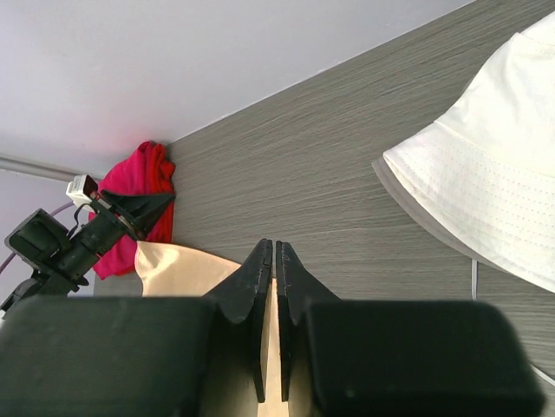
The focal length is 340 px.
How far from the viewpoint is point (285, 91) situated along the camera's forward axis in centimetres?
46.2

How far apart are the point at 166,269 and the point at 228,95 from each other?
11.78 inches

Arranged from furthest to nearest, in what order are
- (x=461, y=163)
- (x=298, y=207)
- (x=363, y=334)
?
(x=298, y=207) → (x=461, y=163) → (x=363, y=334)

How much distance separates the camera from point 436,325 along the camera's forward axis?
34mm

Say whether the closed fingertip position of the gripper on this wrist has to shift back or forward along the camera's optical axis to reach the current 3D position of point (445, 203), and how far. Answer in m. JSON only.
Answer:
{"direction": "forward", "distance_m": 0.110}

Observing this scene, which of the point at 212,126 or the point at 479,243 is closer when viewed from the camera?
the point at 479,243

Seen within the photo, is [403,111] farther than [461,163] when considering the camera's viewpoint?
Yes

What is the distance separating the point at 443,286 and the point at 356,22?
264mm

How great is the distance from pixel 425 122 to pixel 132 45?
0.327m

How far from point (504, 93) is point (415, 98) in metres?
0.100

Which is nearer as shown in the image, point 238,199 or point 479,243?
point 479,243

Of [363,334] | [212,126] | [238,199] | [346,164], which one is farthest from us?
[212,126]

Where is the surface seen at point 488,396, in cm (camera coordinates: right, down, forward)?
(1.8, 1.7, 3.0)

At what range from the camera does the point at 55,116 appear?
1.851ft

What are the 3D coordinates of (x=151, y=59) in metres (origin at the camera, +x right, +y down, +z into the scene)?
(-0.153, -0.178, 0.405)

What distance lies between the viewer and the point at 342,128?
38.7cm

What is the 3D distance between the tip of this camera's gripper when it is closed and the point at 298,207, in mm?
265

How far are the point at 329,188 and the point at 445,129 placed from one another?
14.9cm

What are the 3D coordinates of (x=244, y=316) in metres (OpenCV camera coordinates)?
(-0.007, 0.022, 0.070)

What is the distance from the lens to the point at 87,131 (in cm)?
62.1

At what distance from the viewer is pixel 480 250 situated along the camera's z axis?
0.820ft

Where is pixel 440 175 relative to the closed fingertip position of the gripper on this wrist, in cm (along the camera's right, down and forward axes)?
(12.7, -4.3, 11.1)

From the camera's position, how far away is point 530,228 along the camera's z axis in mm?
224

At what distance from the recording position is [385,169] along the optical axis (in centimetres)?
30.4

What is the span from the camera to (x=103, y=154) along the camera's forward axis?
74.1cm

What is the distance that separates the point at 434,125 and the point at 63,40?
1.302ft

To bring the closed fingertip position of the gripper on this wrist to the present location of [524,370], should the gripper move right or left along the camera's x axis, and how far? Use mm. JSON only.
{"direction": "right", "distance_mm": 25}
